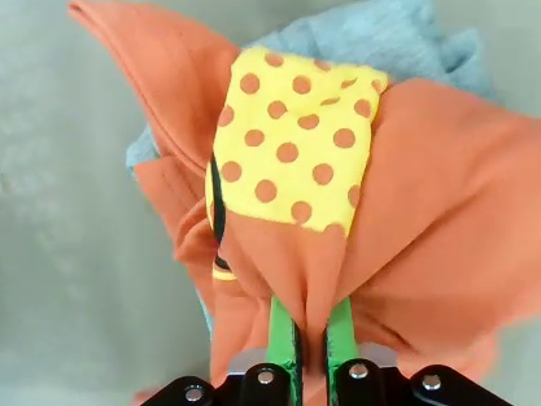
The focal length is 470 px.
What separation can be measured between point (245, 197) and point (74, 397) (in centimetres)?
25.6

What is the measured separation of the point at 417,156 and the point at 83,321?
239 mm

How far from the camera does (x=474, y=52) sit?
0.690 ft

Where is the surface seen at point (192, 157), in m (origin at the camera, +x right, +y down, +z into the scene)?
(-0.027, -0.015, 0.160)

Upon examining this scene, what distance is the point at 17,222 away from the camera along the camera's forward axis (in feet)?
0.866

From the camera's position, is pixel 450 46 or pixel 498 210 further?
pixel 450 46

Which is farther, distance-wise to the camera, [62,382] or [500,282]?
[62,382]

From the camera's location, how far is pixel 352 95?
0.137 metres

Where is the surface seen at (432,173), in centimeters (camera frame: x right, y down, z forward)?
(4.7, -0.8, 13.0)

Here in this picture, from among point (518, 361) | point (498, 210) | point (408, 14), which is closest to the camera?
point (498, 210)

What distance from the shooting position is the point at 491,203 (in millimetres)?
127

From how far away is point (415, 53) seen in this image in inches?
7.67

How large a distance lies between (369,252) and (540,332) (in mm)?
223

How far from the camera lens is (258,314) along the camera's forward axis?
14.2 centimetres

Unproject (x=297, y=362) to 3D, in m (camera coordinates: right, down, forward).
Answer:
(0.006, 0.041, 0.116)

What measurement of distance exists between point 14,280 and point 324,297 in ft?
0.779

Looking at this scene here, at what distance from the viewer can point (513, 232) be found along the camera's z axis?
0.125 m

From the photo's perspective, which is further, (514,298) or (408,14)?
(408,14)

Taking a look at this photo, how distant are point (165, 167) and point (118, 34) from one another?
2.62 inches

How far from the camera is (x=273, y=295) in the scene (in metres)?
0.133

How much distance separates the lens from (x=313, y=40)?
0.632ft

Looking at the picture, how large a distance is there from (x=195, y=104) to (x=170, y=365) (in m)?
0.194

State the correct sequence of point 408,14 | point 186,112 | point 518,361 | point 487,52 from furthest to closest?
1. point 518,361
2. point 487,52
3. point 408,14
4. point 186,112
